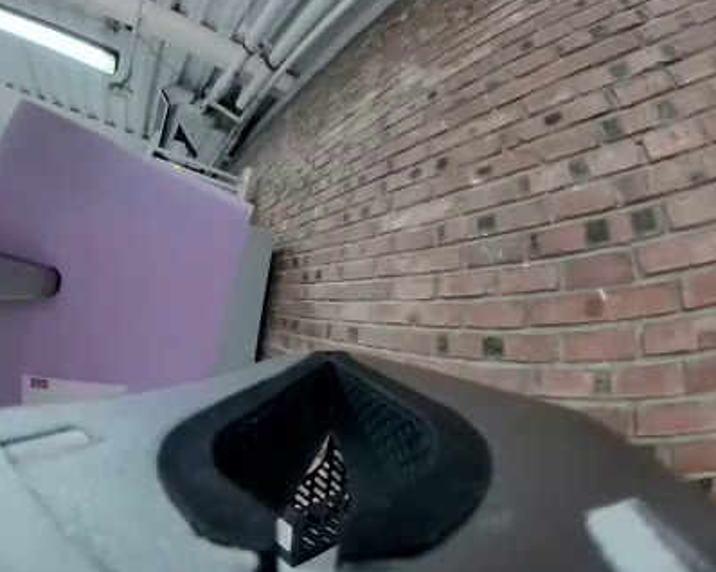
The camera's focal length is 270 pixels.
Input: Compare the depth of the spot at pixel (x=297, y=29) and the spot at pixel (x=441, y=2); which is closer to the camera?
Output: the spot at pixel (x=441, y=2)
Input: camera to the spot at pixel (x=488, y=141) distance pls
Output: 52.2 cm
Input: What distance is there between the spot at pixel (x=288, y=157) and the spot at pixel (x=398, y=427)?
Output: 143.1 cm
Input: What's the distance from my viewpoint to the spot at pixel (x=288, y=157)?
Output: 127.0 cm
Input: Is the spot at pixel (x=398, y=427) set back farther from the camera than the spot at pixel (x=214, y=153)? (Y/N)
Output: N
